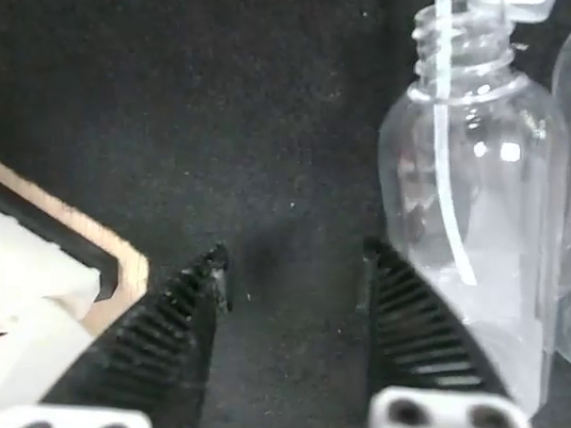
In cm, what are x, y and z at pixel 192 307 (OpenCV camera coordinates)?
(-2.1, 2.1, 10.9)

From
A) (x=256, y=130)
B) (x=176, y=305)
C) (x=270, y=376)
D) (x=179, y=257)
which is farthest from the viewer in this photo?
(x=270, y=376)

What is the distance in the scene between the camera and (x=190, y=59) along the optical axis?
0.411ft

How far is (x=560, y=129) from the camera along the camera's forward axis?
0.376 feet

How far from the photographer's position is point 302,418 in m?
0.201

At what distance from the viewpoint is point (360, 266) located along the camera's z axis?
0.159m

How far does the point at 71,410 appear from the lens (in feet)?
0.256

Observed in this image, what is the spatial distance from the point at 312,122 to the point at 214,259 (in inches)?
1.81

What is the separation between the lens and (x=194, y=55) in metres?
0.125

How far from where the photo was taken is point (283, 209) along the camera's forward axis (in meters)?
0.148

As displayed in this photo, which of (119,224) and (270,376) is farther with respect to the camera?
(270,376)

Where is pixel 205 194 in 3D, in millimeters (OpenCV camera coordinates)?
(-24, -6, 146)

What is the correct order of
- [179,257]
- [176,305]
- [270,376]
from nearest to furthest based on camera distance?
[176,305] → [179,257] → [270,376]

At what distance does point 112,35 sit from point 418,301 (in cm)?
10.0

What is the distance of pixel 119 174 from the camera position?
0.469 feet

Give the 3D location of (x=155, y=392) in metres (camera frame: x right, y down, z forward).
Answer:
(-0.023, 0.032, 0.087)

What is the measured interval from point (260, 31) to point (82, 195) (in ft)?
0.242

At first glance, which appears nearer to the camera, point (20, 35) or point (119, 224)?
point (20, 35)

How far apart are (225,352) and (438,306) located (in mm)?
100

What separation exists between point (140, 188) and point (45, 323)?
0.172 feet

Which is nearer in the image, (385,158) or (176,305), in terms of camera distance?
(176,305)

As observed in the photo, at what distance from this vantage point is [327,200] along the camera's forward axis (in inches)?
5.76

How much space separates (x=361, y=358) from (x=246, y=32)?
0.121 m
